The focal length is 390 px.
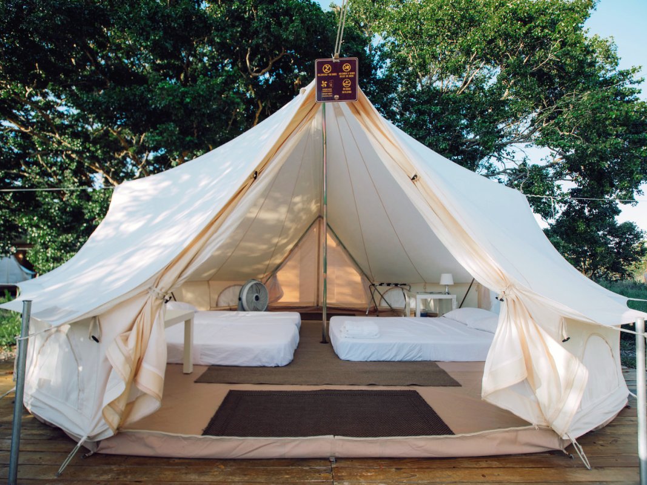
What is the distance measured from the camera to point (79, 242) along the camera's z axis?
763cm

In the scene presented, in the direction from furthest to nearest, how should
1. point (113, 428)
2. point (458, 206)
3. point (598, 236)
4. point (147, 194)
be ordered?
point (598, 236) > point (147, 194) > point (458, 206) > point (113, 428)

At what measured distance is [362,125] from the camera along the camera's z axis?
9.69 ft

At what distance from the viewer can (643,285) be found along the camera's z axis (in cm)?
904

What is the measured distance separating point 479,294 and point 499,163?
4294 millimetres

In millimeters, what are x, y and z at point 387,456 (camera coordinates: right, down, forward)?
(365, 1219, 2213)

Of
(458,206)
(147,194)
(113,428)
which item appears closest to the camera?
(113,428)

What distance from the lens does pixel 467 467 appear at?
212cm

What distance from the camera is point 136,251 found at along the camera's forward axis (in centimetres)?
280

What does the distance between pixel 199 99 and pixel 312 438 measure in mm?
6337

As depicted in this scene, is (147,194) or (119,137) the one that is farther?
(119,137)

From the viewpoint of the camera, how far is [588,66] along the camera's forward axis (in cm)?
839

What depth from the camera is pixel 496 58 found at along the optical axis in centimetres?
865

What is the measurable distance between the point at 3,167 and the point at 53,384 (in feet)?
24.0

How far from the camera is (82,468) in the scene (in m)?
2.10

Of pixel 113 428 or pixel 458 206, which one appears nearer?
pixel 113 428

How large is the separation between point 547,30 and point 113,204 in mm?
8980

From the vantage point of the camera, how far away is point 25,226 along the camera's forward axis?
7609 millimetres

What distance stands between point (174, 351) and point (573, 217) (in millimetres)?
8673

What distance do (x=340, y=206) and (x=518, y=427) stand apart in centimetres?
470

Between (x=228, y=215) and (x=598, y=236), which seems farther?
(x=598, y=236)

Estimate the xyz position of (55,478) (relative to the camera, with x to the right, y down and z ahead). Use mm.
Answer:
(-1348, 1187, 2004)

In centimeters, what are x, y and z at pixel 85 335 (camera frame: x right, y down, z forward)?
(-139, 55, 233)
